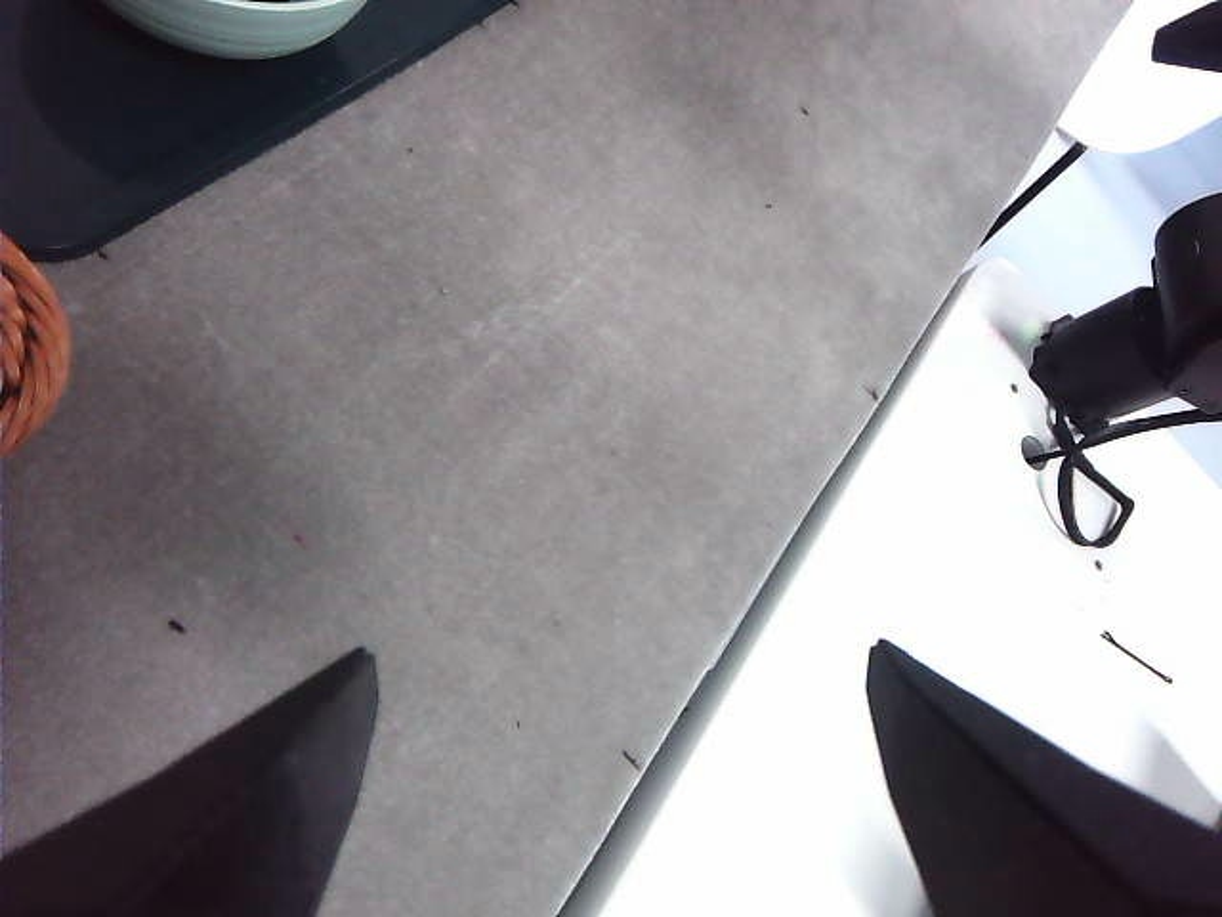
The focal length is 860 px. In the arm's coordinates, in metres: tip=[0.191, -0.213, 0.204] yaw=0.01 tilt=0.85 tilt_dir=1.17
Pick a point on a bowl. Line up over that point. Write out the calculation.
Bowl: pixel (249, 29)
Where the gripper would land: (391, 757)
Offset right in the picture ≈ -0.078 m
Offset up in the picture ≈ 0.217 m
Picture right, in the arm's axes = (cos(yaw), sin(yaw)) = (cos(0.01), sin(0.01)) = (1.000, 0.010)
Picture up, in the arm's axes = (-sin(yaw), cos(yaw)) = (-0.010, 1.000)
Move = offset right * picture right + offset up * picture up = -0.078 * (1.000, 0.010) + 0.217 * (-0.010, 1.000) = (-0.080, 0.216) m
New position = tip + move = (0.191, -0.213) + (-0.080, 0.216) = (0.111, 0.003) m
Distance to move = sqrt((-0.080)^2 + 0.216^2) = 0.230 m
Lined up already (within 0.02 m)? 0.230 >= 0.02, so no
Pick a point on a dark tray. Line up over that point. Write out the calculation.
Dark tray: pixel (121, 123)
Where the gripper would land: (391, 757)
Offset right in the picture ≈ -0.113 m
Offset up in the picture ≈ 0.197 m
Picture right, in the arm's axes = (cos(yaw), sin(yaw)) = (cos(0.01), sin(0.01)) = (1.000, 0.010)
Picture up, in the arm's axes = (-sin(yaw), cos(yaw)) = (-0.010, 1.000)
Move = offset right * picture right + offset up * picture up = -0.113 * (1.000, 0.010) + 0.197 * (-0.010, 1.000) = (-0.115, 0.196) m
New position = tip + move = (0.191, -0.213) + (-0.115, 0.196) = (0.076, -0.017) m
Distance to move = sqrt((-0.115)^2 + 0.196^2) = 0.227 m
Lined up already (within 0.02 m)? 0.227 >= 0.02, so no
